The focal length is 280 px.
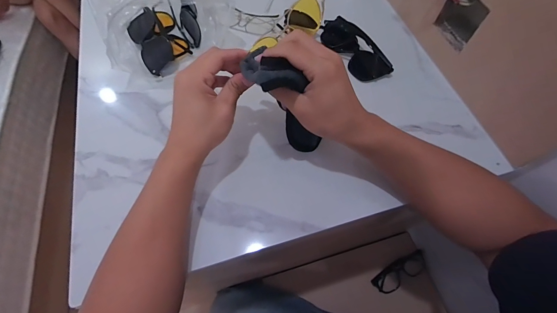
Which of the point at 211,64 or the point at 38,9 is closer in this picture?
the point at 211,64

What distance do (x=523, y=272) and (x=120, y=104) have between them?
0.592 metres

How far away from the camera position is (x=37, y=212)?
3.438 ft

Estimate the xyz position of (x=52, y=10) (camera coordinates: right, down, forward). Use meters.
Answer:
(-1.019, -0.660, 1.262)

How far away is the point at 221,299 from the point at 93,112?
450mm

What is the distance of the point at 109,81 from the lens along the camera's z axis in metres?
0.461

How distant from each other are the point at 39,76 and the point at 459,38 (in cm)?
158.0

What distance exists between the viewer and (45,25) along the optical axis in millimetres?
1292

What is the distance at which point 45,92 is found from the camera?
49.19 inches

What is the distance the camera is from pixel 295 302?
0.615 m

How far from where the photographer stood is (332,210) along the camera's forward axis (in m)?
0.413

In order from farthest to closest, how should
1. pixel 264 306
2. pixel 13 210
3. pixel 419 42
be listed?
1. pixel 13 210
2. pixel 264 306
3. pixel 419 42

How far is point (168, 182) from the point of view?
29.5 cm

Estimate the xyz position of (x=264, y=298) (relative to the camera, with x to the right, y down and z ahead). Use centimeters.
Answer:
(-3.2, 32.3, 62.8)

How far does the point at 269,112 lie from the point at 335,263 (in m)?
0.485

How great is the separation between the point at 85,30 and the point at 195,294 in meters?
0.989

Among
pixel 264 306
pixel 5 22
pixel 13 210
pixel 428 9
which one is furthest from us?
pixel 5 22

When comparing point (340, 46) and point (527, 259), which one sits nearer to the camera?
point (527, 259)

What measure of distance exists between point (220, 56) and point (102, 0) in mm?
405

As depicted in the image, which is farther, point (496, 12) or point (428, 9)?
point (428, 9)

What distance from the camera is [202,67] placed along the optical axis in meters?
0.295

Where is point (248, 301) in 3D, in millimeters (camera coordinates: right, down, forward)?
(-66, 319, 606)

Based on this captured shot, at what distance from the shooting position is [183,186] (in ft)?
1.007
